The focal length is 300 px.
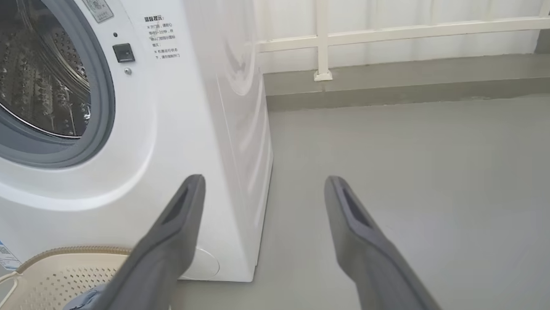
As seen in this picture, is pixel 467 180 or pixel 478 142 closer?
pixel 467 180

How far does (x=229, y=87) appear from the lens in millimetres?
469

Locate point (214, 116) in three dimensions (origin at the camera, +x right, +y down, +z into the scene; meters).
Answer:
(-0.080, -0.051, 0.398)

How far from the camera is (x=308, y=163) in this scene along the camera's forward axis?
0.940m

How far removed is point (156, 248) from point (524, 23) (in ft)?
4.874

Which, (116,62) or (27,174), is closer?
(116,62)

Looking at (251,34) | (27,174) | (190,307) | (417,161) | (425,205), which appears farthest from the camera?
(417,161)

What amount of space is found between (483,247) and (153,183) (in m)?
0.650

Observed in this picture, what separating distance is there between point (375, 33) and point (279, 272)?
993 mm

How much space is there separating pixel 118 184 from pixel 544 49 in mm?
1602

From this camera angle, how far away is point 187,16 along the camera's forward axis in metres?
0.325

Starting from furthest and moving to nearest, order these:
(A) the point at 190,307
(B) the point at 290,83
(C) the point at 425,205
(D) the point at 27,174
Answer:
1. (B) the point at 290,83
2. (C) the point at 425,205
3. (A) the point at 190,307
4. (D) the point at 27,174

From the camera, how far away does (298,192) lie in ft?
2.729

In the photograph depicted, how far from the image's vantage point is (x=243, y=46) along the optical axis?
579 millimetres

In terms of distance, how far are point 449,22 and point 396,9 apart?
0.201 meters

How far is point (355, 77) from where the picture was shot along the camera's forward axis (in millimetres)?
1289

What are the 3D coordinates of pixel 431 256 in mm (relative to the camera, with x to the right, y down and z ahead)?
(315, 206, 625)

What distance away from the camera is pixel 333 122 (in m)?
1.136

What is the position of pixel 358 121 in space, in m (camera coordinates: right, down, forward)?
(0.298, -0.118, 1.114)

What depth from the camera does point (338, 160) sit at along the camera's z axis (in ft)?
3.067

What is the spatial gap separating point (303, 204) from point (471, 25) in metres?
0.956

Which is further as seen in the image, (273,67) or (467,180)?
(273,67)

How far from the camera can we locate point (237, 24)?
539 mm
